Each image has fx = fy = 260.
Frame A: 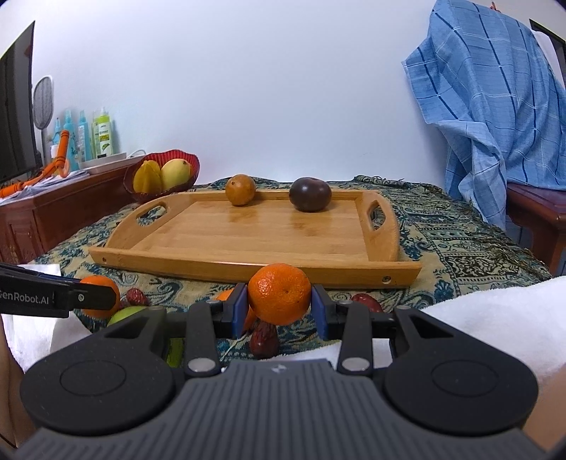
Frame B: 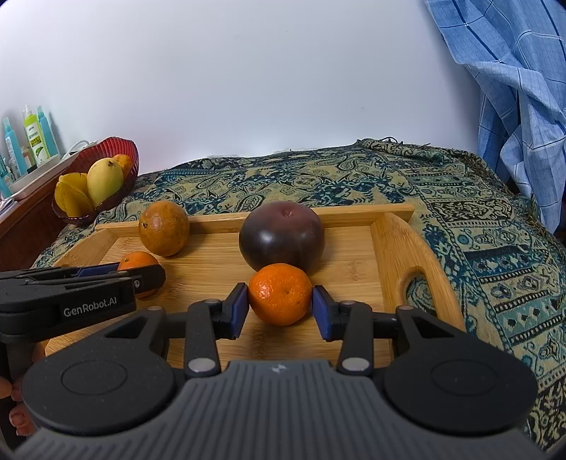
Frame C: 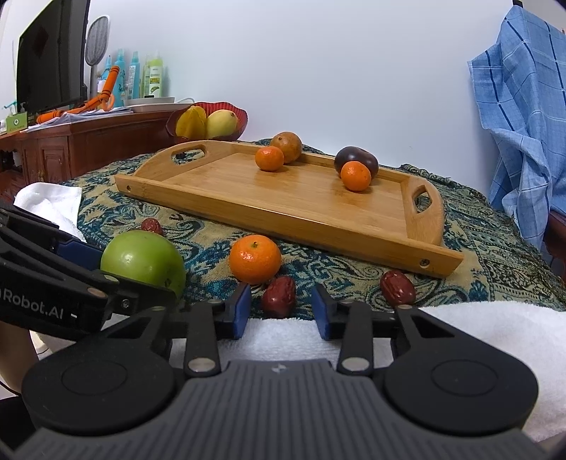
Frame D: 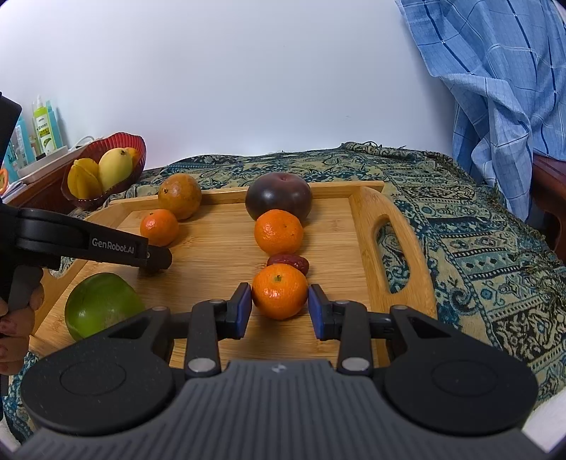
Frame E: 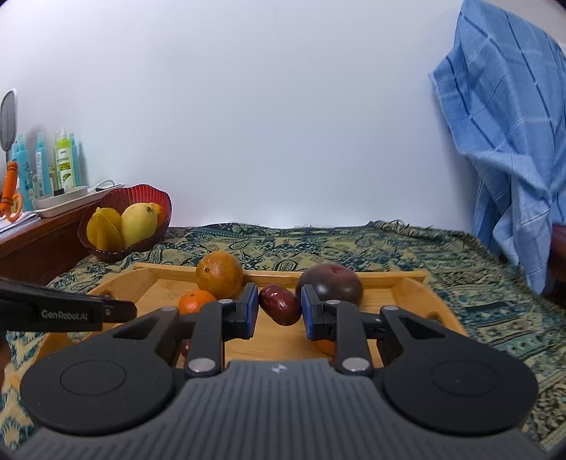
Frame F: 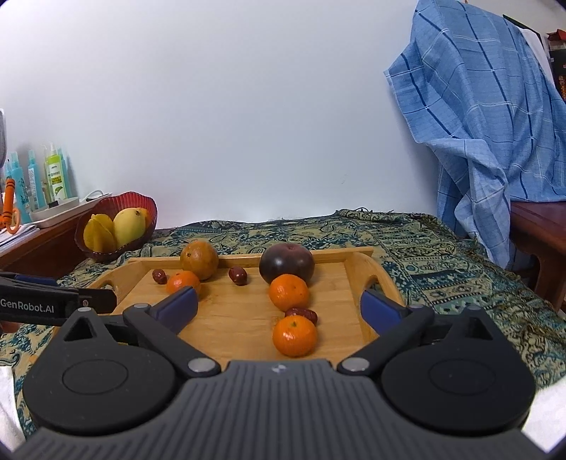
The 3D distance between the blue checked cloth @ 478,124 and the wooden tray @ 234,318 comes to 0.61 metres.
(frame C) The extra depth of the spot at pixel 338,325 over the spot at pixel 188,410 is 0.06 metres.
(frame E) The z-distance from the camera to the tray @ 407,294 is 0.25 metres.
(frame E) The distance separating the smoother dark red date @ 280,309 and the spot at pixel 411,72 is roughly 0.66 metres.
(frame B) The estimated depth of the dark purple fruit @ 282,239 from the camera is 0.18 metres.
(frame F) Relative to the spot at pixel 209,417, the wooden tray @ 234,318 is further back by 0.23 metres.
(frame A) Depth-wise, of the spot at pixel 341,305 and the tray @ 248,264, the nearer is the spot at pixel 341,305.
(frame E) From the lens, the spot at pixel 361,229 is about 0.55 metres away.
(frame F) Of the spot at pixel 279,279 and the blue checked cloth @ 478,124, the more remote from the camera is the blue checked cloth @ 478,124.
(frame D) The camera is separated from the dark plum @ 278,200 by 0.24 metres.
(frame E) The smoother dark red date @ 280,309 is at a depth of 0.13 metres.
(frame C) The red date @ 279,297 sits 0.16 metres from the camera.
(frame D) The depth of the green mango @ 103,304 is 0.13 metres.
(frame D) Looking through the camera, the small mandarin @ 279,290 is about 0.16 metres away.
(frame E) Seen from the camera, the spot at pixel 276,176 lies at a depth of 0.64 metres.
